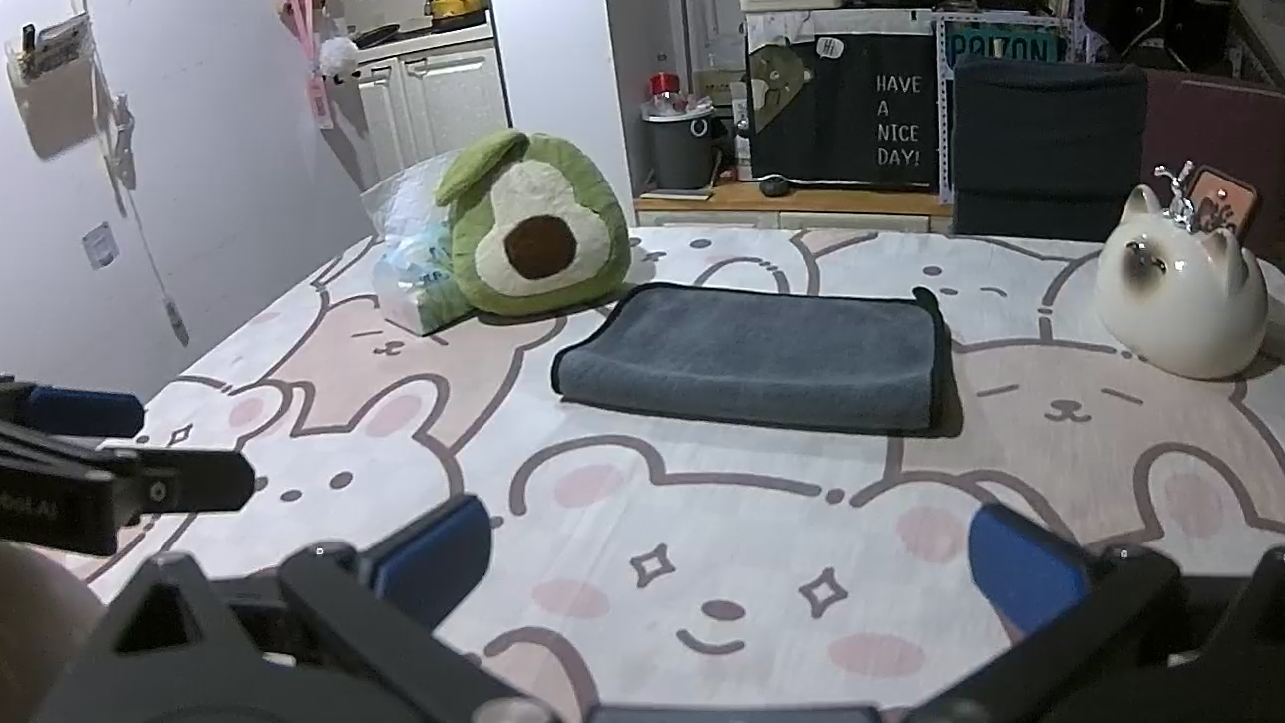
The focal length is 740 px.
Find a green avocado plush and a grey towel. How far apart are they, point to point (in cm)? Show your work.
Green avocado plush: pixel (535, 217), depth ≈ 69.0 cm
Grey towel: pixel (691, 353), depth ≈ 60.7 cm
Gap across the image ≈ 20.1 cm
Depth gap = 69.0 - 60.7 = 8.3 cm
Total distance = √(gap across the image² + depth gap²) = √(20.1² + 8.3²) = 21.7 cm
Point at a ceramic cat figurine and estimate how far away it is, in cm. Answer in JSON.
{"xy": [1183, 299], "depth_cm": 50.4}
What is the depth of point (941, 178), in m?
2.23
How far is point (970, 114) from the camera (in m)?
1.27
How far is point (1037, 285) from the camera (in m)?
0.68
